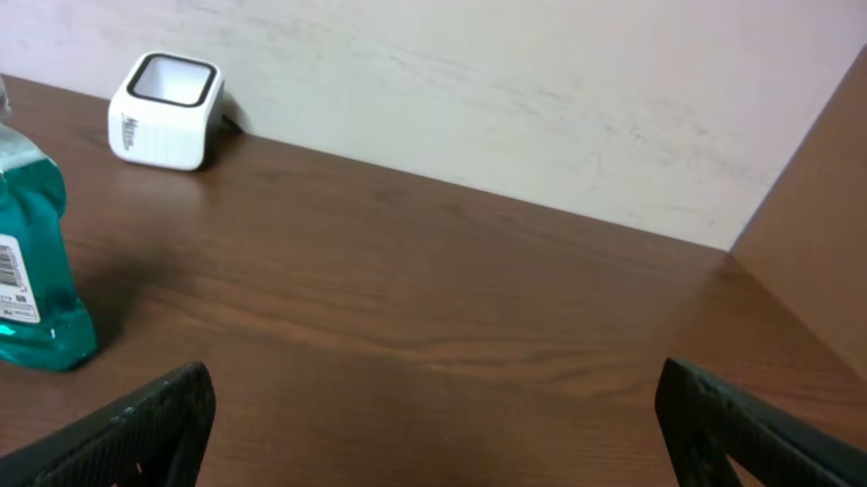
Tell me the gap between the fingertips and the bottle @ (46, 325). Measure in inches.
Answer: The distance separating the bottle from the fingertips is 9.2 inches.
